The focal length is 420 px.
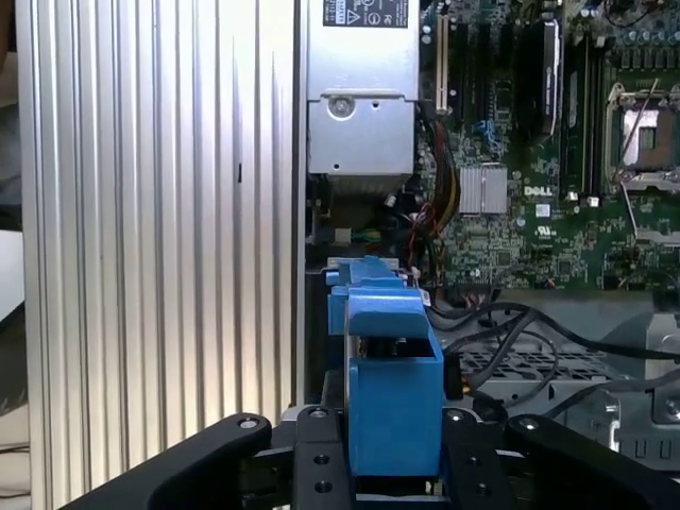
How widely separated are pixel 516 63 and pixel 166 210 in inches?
14.20

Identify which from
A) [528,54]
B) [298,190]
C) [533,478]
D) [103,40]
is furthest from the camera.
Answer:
[103,40]

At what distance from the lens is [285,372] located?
42.5cm

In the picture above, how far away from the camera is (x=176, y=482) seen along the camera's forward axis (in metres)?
0.09

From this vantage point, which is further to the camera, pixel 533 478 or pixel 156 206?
pixel 156 206

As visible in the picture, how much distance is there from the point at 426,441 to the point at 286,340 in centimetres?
32.6

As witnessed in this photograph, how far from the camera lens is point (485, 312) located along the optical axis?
0.40 m

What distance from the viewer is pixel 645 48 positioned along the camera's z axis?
385mm

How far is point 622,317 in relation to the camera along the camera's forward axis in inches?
16.07

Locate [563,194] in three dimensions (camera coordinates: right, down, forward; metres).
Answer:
(0.206, -0.060, 0.385)

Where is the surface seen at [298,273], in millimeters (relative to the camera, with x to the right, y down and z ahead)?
(-24, 8, 247)

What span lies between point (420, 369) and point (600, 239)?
1.204 ft

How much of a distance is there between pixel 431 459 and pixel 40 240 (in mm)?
452

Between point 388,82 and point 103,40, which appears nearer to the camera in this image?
point 388,82

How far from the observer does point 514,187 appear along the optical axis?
1.285 ft

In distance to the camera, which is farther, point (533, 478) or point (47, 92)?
point (47, 92)

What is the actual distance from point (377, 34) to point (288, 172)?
19.7 centimetres

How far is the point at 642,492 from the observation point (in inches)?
3.17

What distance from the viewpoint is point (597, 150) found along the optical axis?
38.4cm

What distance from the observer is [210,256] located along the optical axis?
420 millimetres

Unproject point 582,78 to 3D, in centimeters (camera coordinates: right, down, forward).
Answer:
(21.8, -16.4, 37.3)

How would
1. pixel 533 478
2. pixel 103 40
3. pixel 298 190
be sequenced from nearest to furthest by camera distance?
pixel 533 478 → pixel 298 190 → pixel 103 40

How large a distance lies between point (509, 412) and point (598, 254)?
0.18 m
